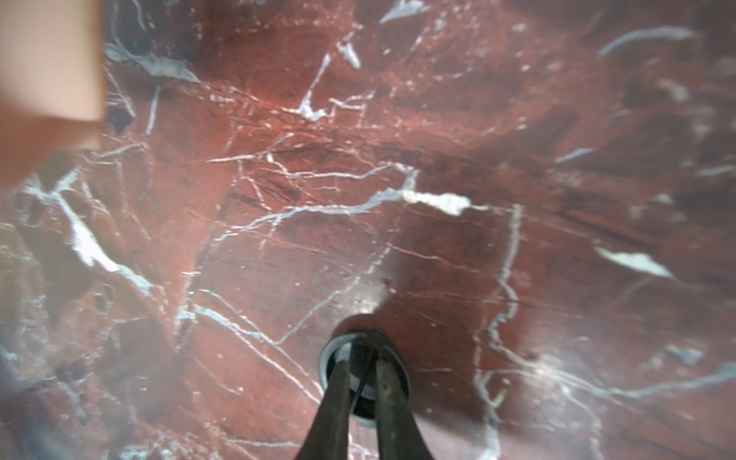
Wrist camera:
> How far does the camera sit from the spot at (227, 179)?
11.0 cm
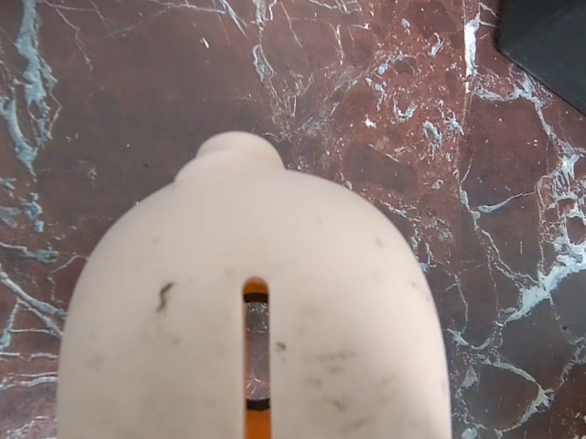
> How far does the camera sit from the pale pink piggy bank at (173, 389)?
8.0 cm
